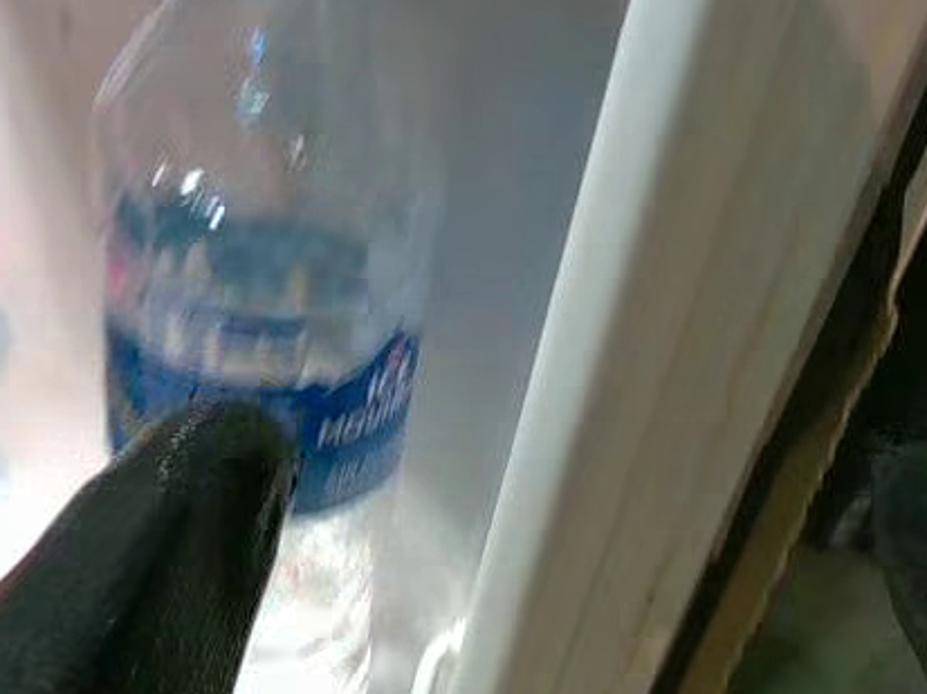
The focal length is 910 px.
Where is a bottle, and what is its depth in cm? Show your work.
Location: (254, 362)
Endpoints: (109, 332), (420, 315)
Span in pixels = sqrt((420 - 109)**2 + (332 - 315)**2) = 311 px
Physical span ~ 5.8 cm
Depth = focal length * physical span / span in pixels = 910 * 5.8 / 311 = 17.0 cm
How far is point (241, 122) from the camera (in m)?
0.15
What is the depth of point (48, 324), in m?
0.26
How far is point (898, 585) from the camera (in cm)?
9.4
